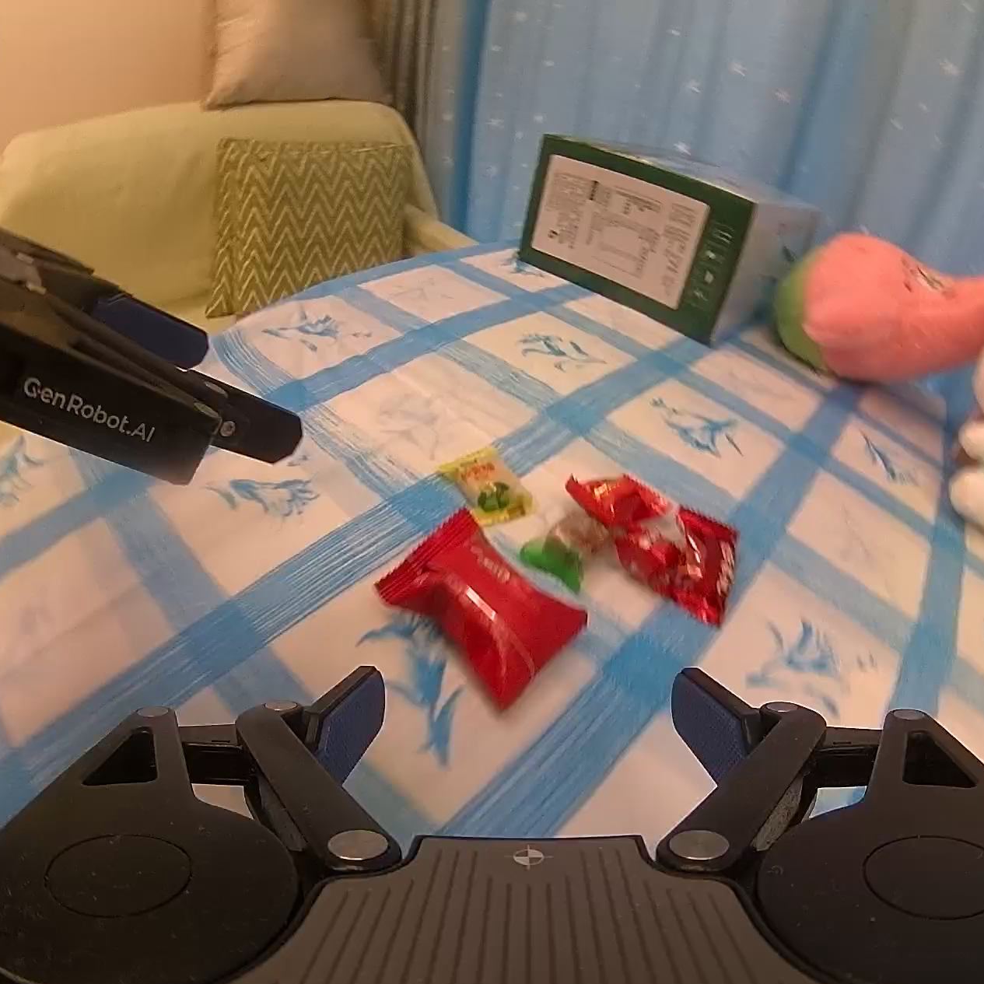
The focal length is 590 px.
Question: Give me the width of the yellow-green candy near (486, 485), please.
Answer: 2.6 cm.

Question: What's the camera depth reading for the yellow-green candy near (486, 485)?
Answer: 27.0 cm.

